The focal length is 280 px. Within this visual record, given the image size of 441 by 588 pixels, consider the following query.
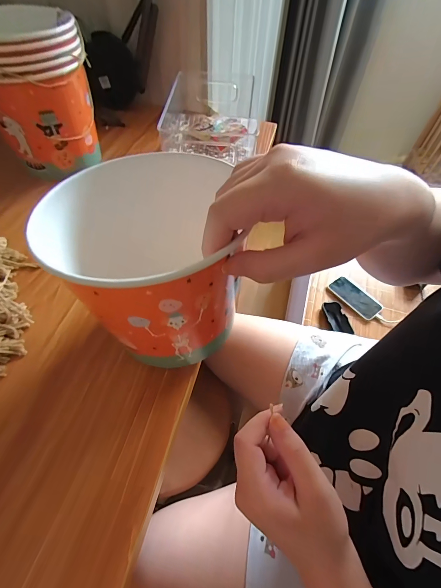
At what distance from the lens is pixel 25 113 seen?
0.42 metres

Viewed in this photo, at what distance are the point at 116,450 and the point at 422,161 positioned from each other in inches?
75.34

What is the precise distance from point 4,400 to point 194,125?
1.877 feet

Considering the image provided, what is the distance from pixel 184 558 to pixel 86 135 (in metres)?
0.64

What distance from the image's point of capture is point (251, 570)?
30.6cm

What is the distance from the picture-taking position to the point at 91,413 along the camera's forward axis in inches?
10.23

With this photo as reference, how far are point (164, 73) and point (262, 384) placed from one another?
0.65 meters

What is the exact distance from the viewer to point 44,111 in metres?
0.42

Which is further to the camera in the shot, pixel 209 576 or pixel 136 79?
pixel 136 79

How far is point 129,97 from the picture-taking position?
2.114 feet

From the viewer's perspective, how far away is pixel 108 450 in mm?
242

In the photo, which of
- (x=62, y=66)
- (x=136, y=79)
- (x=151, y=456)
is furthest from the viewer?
(x=136, y=79)

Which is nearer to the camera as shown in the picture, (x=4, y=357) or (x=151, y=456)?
(x=151, y=456)

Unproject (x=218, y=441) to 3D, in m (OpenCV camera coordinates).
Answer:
(-0.003, 0.280, 0.490)

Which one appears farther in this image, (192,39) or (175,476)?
(192,39)

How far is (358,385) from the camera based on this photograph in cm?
31.0

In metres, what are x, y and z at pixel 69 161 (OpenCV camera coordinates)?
(-0.241, -0.205, 0.479)

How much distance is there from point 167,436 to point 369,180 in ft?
0.84

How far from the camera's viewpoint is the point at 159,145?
0.55 meters

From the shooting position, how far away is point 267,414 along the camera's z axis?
0.21 metres

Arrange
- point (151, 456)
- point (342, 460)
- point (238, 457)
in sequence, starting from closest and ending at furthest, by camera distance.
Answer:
point (238, 457) → point (151, 456) → point (342, 460)

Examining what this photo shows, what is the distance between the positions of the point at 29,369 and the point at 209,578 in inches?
13.57

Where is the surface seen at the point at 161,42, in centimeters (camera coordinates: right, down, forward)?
(-10.9, -45.2, 58.2)
